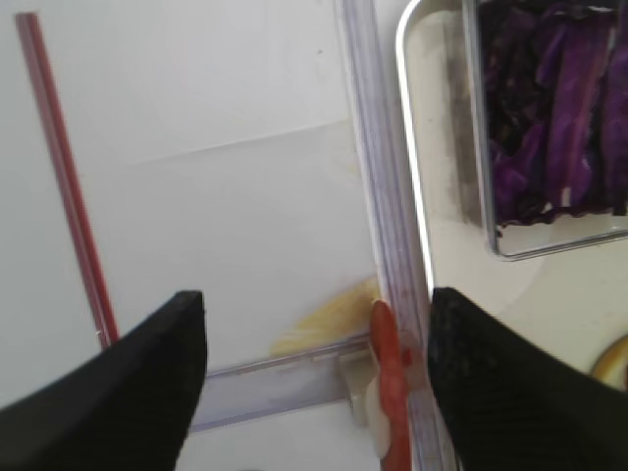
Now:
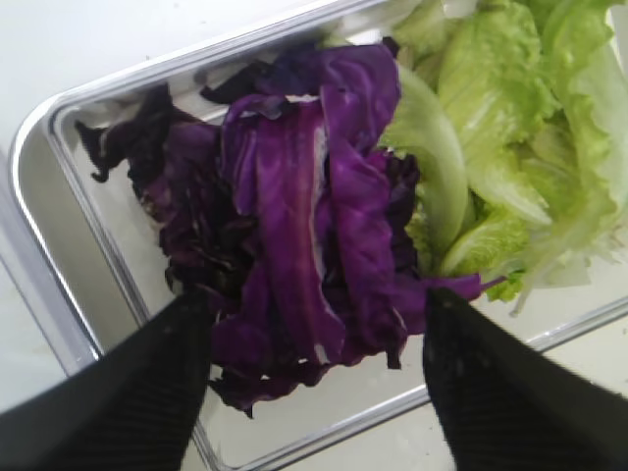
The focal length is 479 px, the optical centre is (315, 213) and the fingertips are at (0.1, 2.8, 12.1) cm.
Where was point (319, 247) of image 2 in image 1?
[590, 113]
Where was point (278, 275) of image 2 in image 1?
[557, 127]
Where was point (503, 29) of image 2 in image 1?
out of view
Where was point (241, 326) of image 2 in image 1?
[509, 170]
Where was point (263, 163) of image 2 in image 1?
[568, 47]
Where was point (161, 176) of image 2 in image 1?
[489, 45]
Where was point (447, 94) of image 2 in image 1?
out of view
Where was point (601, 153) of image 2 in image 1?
out of view
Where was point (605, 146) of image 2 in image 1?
out of view
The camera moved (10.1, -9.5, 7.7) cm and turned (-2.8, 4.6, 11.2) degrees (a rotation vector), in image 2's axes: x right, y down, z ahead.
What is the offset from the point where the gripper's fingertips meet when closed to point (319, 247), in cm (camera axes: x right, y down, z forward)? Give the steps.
Same point in image 1: (590, 113)
Lens distortion: small
Corrected for the turn = (590, 113) rotated by (2.8, -4.6, -11.2) degrees = (519, 46)
Shift in y = 46 - 247 = -201 px
Pixels from centre = 46 - 213 = -167 px
Depth = (focal length × move down - pixels from centre × move ahead) / shift = (479 × (-9.5) - (-167) × 7.7) / (-201) = (-4550.5 - (-1285.9)) / (-201) = -3264.6 / (-201) = 16.2 cm
Right of the camera = (x - centre x) × depth / focal length = (319 - 315) × 16.2 / 479 = 0.1 cm
Down from the camera = (y - centre y) × depth / focal length = (247 - 213) × 16.2 / 479 = 1.1 cm
From the fingertips = (right, down, depth) - fingertips = (0.1, 1.1, 16.2) - (0.1, 2.8, 12.1) = (0.0, -1.7, 4.1) cm
Between the fingers? no
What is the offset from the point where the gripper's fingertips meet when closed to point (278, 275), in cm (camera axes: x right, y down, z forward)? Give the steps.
Same point in image 1: (557, 127)
Lens distortion: small
Corrected for the turn = (557, 127) rotated by (2.8, -4.6, -11.2) degrees = (491, 65)
Shift in x = 491 - 278 = 213 px
Pixels from centre = 491 - 315 = 176 px
Depth = (focal length × move right - pixels from centre × move ahead) / shift = (479 × 10.1 - 176 × 7.7) / 213 = (4837.9 - 1355.2) / 213 = 3482.7 / 213 = 16.4 cm
Right of the camera = (x - centre x) × depth / focal length = (278 - 315) × 16.4 / 479 = -1.3 cm
Down from the camera = (y - centre y) × depth / focal length = (275 - 213) × 16.4 / 479 = 2.1 cm
From the fingertips = (right, down, depth) - fingertips = (-1.3, 2.1, 16.4) - (0.1, 2.8, 12.1) = (-1.4, -0.7, 4.3) cm
Between the fingers? no
